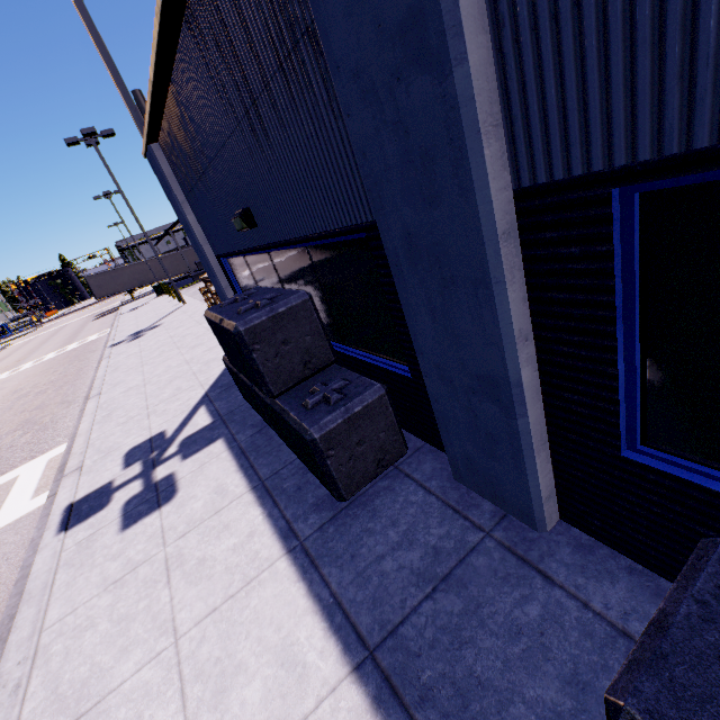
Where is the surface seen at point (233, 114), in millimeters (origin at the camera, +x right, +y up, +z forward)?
(-1416, 2750, 4027)

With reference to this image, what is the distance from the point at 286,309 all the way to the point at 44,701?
398 cm

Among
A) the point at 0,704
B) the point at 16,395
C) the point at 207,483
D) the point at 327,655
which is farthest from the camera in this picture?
the point at 16,395

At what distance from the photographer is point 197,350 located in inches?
457

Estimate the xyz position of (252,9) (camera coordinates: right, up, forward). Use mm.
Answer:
(-849, 2770, 2846)

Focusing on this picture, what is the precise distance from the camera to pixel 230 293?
8.83m

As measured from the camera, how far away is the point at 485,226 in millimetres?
1868

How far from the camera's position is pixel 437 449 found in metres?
4.05

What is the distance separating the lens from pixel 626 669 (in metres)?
1.36

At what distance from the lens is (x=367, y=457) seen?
3779 millimetres

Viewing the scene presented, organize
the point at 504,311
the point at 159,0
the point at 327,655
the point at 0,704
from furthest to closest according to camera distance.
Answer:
the point at 159,0 > the point at 0,704 > the point at 327,655 > the point at 504,311

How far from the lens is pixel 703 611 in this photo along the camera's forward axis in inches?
54.7

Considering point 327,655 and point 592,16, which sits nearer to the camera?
point 592,16

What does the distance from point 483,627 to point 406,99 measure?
3249 mm

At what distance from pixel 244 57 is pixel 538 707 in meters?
5.27

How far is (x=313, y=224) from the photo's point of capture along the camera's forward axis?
3.79 metres

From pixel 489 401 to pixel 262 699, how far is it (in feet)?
8.51

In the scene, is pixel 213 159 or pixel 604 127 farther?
pixel 213 159

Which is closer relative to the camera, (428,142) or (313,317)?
(428,142)

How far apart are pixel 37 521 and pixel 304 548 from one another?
5649 mm

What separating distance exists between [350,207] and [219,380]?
644cm

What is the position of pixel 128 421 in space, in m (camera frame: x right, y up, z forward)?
(-5.17, -1.37, 8.05)

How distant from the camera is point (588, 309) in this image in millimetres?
1853
